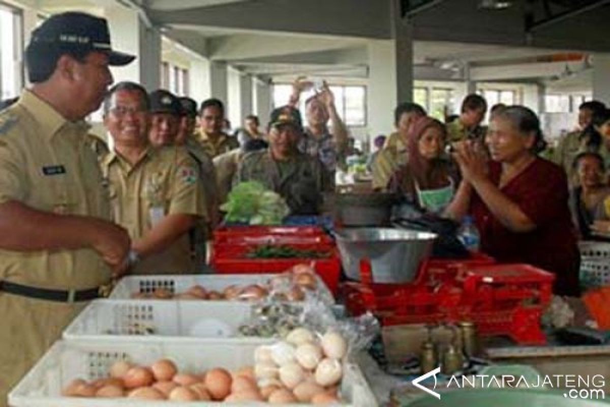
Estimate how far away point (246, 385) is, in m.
1.43
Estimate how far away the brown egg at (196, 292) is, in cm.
212.1
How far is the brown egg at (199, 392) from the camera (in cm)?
141.1
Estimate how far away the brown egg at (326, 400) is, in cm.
134.3
